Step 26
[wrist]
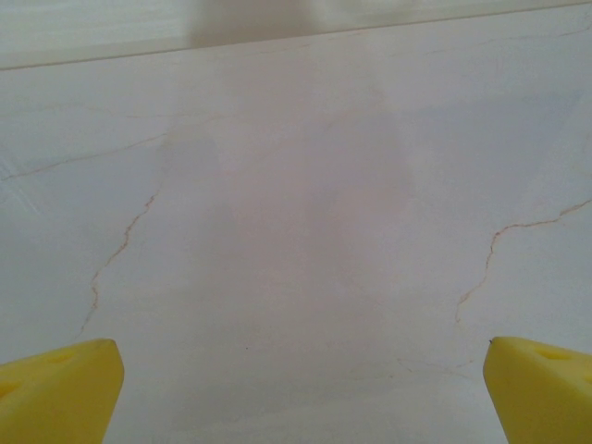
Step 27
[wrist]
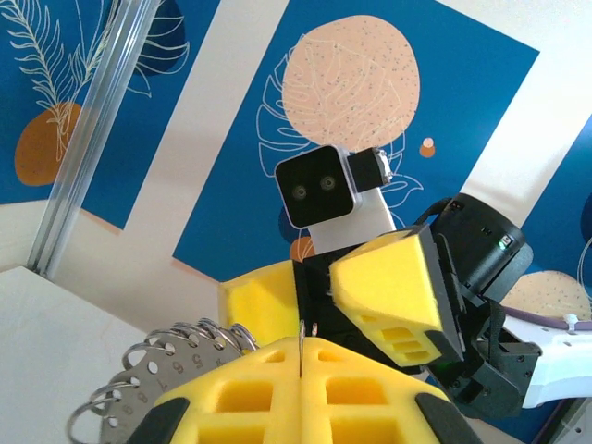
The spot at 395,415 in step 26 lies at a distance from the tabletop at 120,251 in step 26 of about 167 millimeters.
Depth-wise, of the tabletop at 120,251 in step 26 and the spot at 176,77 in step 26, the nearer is the tabletop at 120,251 in step 26.
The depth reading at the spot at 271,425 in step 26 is 146 millimeters.
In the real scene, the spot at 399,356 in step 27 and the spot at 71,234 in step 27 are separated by 770 millimeters, point to point.
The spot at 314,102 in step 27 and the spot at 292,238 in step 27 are 248 millimeters apart.
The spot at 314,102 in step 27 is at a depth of 643 millimeters.
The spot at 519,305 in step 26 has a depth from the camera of 174 millimeters.
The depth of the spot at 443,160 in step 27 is 632 millimeters.
